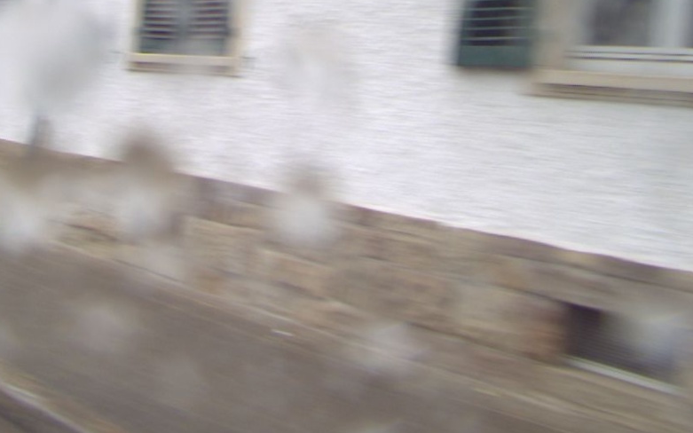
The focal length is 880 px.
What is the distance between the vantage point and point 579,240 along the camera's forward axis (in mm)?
5303

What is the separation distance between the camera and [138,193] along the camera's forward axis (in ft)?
25.0

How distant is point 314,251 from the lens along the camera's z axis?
6358mm

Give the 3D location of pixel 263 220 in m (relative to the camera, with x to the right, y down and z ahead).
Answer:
(-0.64, 0.03, 6.75)

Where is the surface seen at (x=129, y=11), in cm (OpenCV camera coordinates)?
(-205, -185, 796)

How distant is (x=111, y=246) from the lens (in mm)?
7905

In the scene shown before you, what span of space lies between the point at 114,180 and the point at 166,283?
48.6 inches

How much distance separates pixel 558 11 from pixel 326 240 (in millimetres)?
2167

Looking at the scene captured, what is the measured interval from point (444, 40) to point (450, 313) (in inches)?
67.7

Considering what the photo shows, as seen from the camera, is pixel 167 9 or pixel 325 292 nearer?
pixel 325 292

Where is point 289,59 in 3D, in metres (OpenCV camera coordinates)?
(-0.44, -1.17, 6.68)

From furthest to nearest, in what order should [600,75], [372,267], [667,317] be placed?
[372,267] → [600,75] → [667,317]

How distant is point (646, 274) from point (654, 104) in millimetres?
906

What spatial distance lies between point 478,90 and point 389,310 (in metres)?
1.51

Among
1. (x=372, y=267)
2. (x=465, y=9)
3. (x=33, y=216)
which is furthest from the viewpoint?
(x=33, y=216)

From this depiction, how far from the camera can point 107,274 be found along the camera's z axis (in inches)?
293

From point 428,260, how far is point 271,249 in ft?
4.48

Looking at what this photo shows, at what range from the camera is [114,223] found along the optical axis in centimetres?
788

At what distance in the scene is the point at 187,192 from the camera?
7270 millimetres

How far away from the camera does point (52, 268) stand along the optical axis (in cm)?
725

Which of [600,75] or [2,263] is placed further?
[2,263]

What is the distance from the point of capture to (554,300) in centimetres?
535
